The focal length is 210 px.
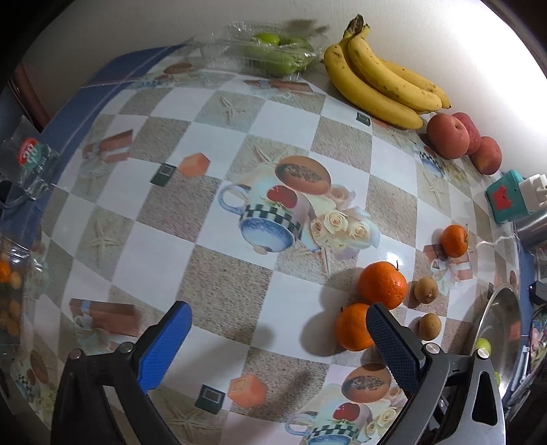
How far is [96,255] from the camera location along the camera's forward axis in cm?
14.3

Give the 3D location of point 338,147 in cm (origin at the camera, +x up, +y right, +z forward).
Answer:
(9.8, 6.5, 19.8)

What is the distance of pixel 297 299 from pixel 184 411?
0.450 feet

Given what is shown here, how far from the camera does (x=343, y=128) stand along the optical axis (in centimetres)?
20.8

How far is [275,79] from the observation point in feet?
0.750

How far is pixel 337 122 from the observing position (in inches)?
8.24

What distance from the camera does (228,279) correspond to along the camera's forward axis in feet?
0.506

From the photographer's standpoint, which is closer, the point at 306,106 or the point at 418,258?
the point at 418,258

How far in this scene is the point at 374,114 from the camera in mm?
220

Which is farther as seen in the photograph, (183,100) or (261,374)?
(183,100)

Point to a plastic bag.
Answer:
(30, 161)

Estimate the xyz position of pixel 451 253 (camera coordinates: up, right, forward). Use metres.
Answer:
(-0.013, 0.187, 0.167)

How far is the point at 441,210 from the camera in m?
0.197

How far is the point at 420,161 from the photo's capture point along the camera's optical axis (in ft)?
0.694

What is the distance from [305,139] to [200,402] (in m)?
0.259

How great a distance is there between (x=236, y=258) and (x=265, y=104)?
178 mm

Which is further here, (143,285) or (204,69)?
(204,69)

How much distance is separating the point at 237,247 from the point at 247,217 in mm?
26
